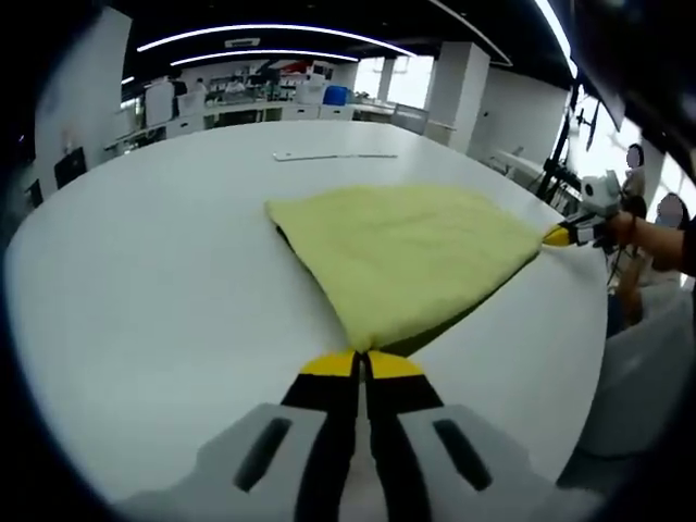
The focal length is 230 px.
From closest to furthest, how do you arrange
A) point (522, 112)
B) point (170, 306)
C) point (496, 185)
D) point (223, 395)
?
point (223, 395), point (170, 306), point (496, 185), point (522, 112)

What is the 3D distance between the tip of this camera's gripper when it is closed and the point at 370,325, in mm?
19

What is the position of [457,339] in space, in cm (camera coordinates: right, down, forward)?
(7.5, 6.3, 15.4)

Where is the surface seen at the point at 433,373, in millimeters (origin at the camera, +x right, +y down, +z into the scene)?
(49, 77, 131)

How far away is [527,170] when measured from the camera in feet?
5.31

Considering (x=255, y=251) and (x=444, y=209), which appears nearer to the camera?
(x=255, y=251)

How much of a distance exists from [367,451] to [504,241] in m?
0.29

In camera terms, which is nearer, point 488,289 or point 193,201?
point 488,289

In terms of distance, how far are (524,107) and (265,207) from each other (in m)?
5.57

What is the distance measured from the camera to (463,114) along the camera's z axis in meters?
3.53

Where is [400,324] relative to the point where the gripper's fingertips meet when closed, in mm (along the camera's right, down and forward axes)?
(30, -6, 20)

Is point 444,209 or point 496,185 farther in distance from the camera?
point 496,185

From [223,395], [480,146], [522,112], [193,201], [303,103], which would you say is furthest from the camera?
[480,146]

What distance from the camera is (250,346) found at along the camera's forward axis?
0.421 feet

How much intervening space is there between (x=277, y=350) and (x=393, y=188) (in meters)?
0.29

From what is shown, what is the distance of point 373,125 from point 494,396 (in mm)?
1107

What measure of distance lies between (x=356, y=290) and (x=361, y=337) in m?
0.04

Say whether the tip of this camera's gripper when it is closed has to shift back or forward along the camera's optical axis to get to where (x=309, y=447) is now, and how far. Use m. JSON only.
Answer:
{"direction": "back", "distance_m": 0.080}

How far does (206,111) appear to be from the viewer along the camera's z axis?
59.29 inches

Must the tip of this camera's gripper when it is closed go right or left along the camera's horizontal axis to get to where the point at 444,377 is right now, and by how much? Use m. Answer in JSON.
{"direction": "right", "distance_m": 0.059}

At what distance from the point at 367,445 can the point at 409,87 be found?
21.375 feet

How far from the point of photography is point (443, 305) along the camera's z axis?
170 millimetres

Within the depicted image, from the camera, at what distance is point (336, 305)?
0.15 meters

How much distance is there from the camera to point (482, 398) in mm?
116

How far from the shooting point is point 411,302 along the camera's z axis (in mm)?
161

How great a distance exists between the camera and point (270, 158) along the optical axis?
0.41m

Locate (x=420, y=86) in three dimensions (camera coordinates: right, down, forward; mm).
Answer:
(1547, -4236, 4433)
